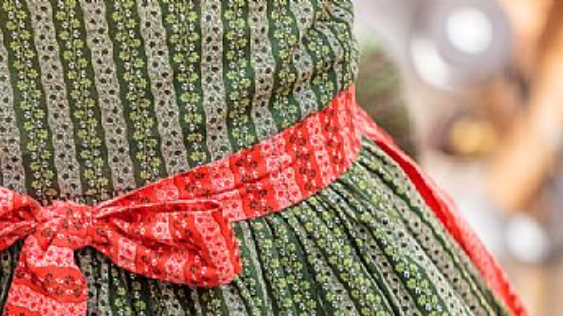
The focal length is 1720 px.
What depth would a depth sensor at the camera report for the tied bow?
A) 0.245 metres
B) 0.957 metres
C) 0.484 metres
B
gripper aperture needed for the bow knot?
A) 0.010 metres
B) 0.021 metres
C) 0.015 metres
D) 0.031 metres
D
